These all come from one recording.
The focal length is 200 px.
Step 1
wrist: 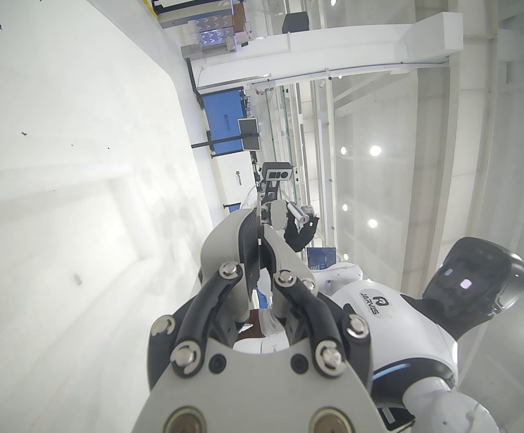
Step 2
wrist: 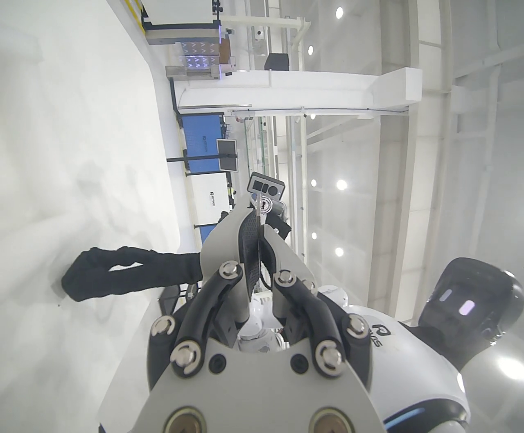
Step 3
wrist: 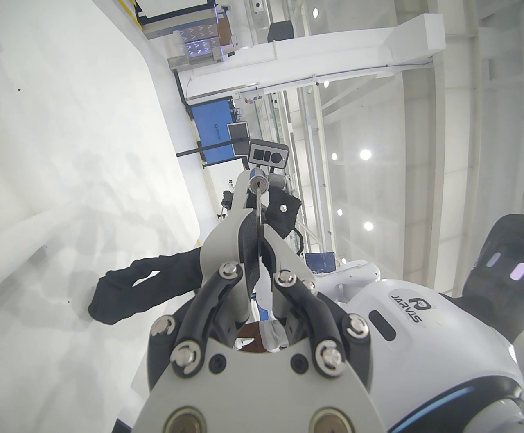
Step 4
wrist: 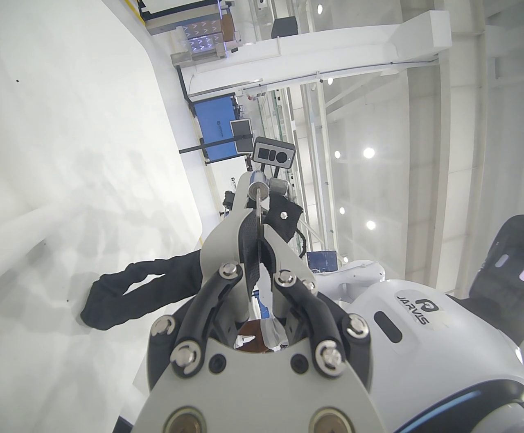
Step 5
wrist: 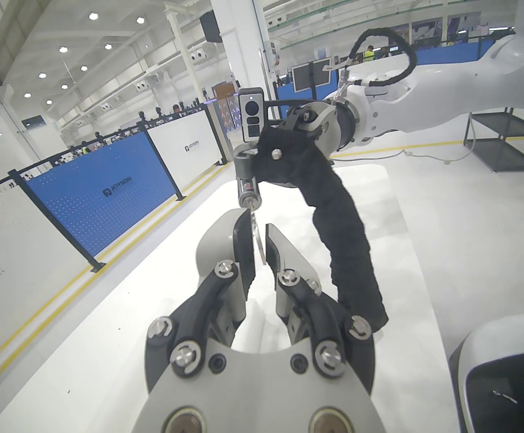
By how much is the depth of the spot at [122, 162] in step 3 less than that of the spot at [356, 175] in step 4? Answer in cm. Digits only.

444

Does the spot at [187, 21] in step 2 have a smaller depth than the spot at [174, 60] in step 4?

Yes.

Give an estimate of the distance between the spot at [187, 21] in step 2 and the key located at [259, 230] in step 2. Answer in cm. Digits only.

399

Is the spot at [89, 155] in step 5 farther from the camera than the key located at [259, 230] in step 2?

Yes.

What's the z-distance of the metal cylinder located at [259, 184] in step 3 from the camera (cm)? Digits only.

17

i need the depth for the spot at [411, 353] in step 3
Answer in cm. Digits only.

29

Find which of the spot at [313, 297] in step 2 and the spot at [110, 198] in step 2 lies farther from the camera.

spot at [110, 198] in step 2

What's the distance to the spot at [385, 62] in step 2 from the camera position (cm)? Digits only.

369

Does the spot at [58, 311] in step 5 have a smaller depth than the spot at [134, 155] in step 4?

No.

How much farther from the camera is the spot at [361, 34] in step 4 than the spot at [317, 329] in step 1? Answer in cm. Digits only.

326

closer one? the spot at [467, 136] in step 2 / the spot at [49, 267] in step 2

spot at [49, 267] in step 2

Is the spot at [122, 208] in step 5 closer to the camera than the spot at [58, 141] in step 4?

No.

